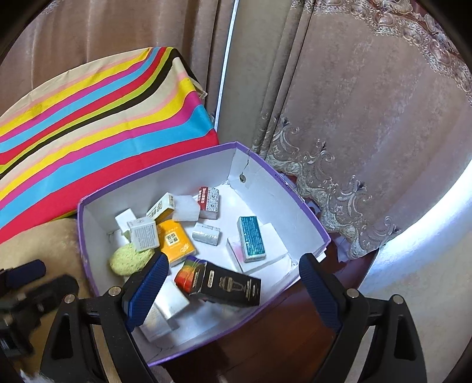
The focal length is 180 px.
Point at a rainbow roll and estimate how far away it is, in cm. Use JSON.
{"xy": [187, 274], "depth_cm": 24.2}
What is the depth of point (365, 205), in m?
0.672
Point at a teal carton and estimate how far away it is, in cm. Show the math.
Position in the image: (251, 239)
Opposite edges: (247, 216), (255, 261)
Size in pixels = sqrt((255 - 247)^2 + (261 - 216)^2) = 46 px
Actual size ≈ 7.2 cm
Depth = focal length * actual size / size in pixels = 180 * 7.2 / 46 = 28.2 cm
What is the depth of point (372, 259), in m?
0.906
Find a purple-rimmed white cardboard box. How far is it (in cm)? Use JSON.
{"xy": [310, 212], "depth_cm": 25.4}
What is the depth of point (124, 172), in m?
0.253
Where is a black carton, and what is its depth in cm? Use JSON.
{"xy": [230, 284], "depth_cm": 19.6}
